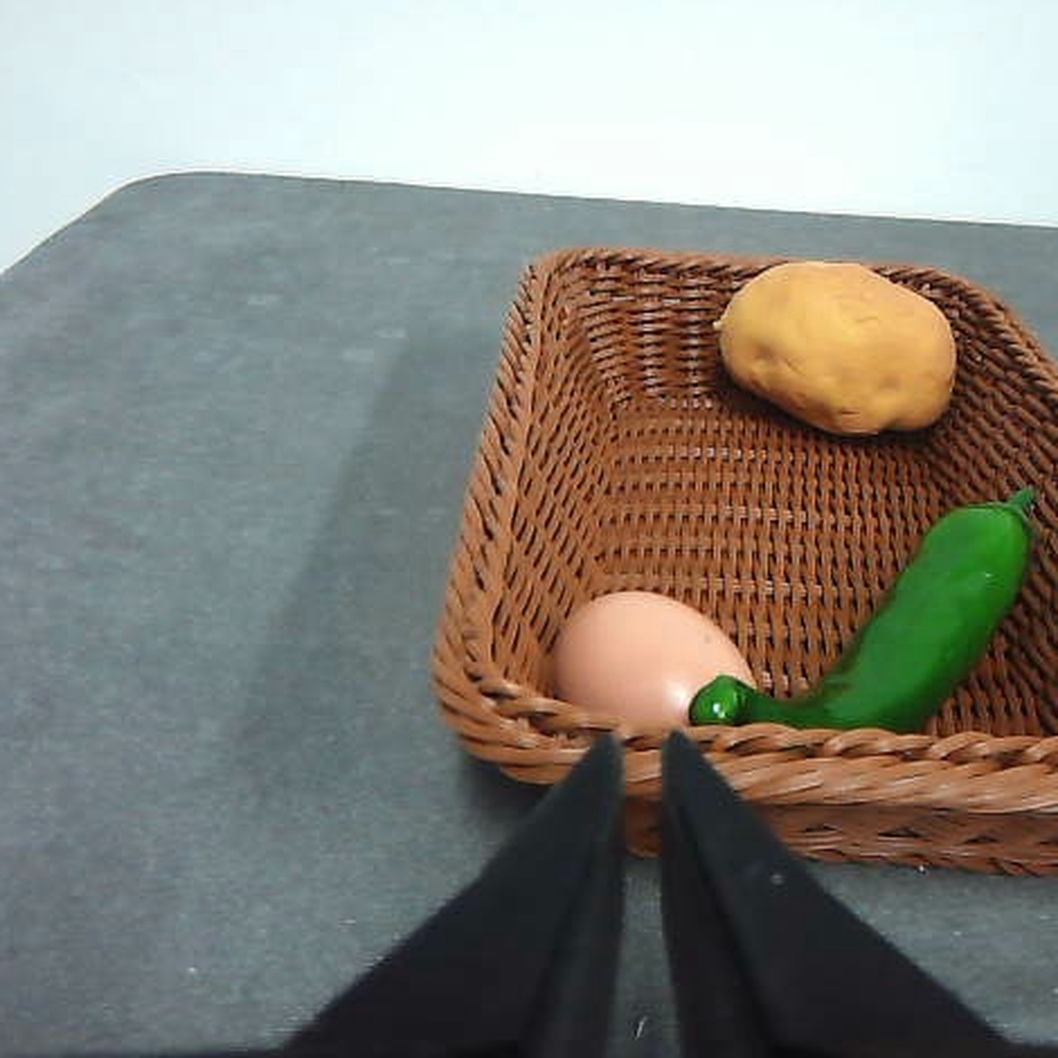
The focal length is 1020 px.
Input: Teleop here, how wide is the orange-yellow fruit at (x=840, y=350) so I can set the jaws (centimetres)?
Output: 6.3 cm
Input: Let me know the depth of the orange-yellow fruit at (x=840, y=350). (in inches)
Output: 14.9 in
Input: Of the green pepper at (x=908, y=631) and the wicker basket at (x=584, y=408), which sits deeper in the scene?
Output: the wicker basket
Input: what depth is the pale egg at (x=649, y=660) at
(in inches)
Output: 9.5 in
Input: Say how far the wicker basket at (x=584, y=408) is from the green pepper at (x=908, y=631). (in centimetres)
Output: 16.7 cm
